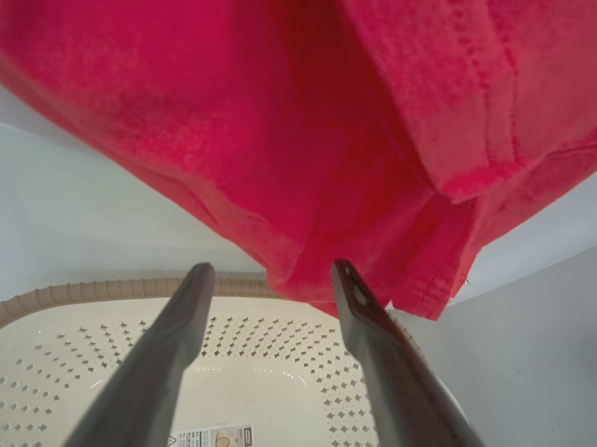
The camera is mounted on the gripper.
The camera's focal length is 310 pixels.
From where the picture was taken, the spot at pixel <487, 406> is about 36.4 centimetres away.
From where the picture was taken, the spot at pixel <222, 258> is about 19.1 centimetres away.
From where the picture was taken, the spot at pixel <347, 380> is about 24.7 centimetres away.
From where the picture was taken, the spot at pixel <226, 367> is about 28.0 centimetres away.
